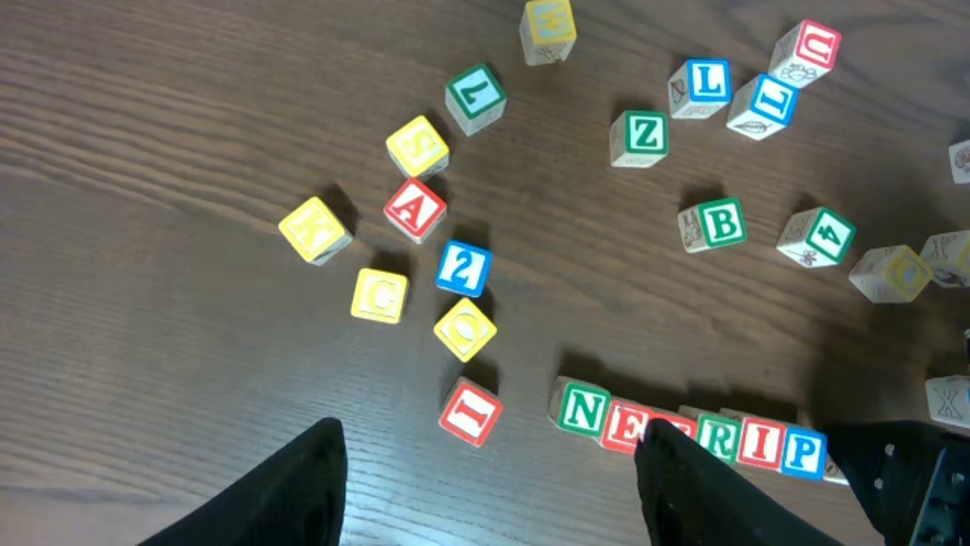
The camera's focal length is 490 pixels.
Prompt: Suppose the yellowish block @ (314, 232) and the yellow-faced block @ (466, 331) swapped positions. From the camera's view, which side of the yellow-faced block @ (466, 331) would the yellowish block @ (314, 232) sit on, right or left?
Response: right

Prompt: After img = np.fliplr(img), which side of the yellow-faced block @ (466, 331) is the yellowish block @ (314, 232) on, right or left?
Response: right

